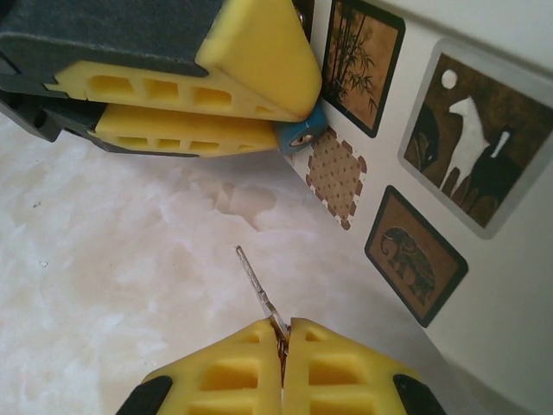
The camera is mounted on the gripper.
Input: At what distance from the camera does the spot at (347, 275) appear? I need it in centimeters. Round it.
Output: 16 centimeters
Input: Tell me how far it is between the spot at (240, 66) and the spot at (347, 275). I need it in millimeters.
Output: 116 millimeters
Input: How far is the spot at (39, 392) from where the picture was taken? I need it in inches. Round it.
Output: 6 inches
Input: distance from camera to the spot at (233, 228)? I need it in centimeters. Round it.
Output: 19 centimeters
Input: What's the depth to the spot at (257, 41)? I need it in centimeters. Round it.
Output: 8 centimeters
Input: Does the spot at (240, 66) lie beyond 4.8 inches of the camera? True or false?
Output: false
